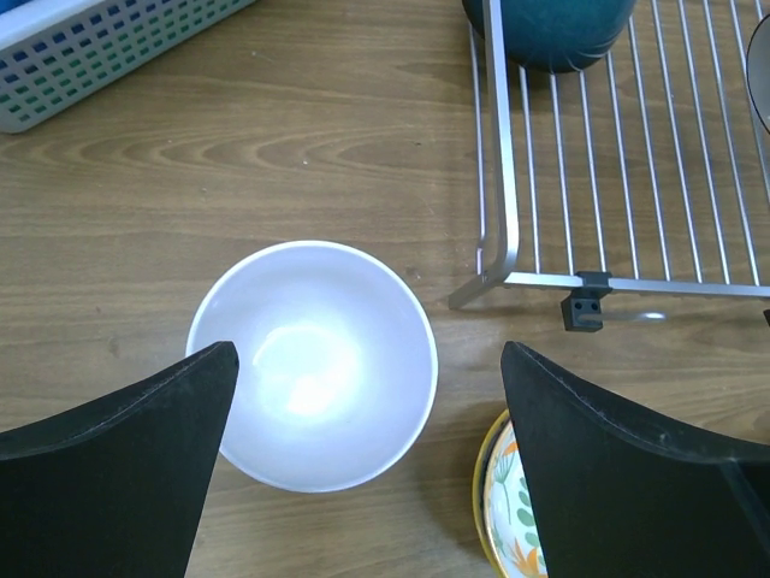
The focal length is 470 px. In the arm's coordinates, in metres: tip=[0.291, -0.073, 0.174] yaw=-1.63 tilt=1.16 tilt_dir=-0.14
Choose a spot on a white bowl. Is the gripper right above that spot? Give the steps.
White bowl: at (330, 331)
Spot straight below the gripper: (337, 387)
Gap right in the picture ≈ -0.005 m
Gap up in the picture ≈ 0.033 m
Picture right, in the arm's axes = (cos(yaw), sin(yaw)) = (cos(-1.63), sin(-1.63)) = (-0.059, -0.998)
Picture up, in the arm's axes = (-sin(yaw), cos(yaw)) = (0.998, -0.059)
Move = gap right × picture right + gap up × picture up = -0.005 × (-0.059, -0.998) + 0.033 × (0.998, -0.059) = (0.033, 0.003) m
Target = tip + move = (0.291, -0.073) + (0.033, 0.003) = (0.324, -0.070) m
Length of the move = √(0.033² + 0.003²) = 0.033 m
Lined up (within 0.02 m)? 0.033 ≥ 0.02, so no
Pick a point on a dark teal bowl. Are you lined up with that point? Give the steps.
Dark teal bowl: at (551, 35)
Spot straight below the gripper: (337, 387)
Gap right in the picture ≈ 0.129 m
Gap up in the picture ≈ 0.221 m
Picture right, in the arm's axes = (cos(yaw), sin(yaw)) = (cos(-1.63), sin(-1.63)) = (-0.059, -0.998)
Picture up, in the arm's axes = (-sin(yaw), cos(yaw)) = (0.998, -0.059)
Move = gap right × picture right + gap up × picture up = 0.129 × (-0.059, -0.998) + 0.221 × (0.998, -0.059) = (0.213, -0.142) m
Target = tip + move = (0.291, -0.073) + (0.213, -0.142) = (0.504, -0.215) m
Length of the move = √(0.213² + (-0.142)²) = 0.256 m
Lined up (within 0.02 m)? 0.256 ≥ 0.02, so no
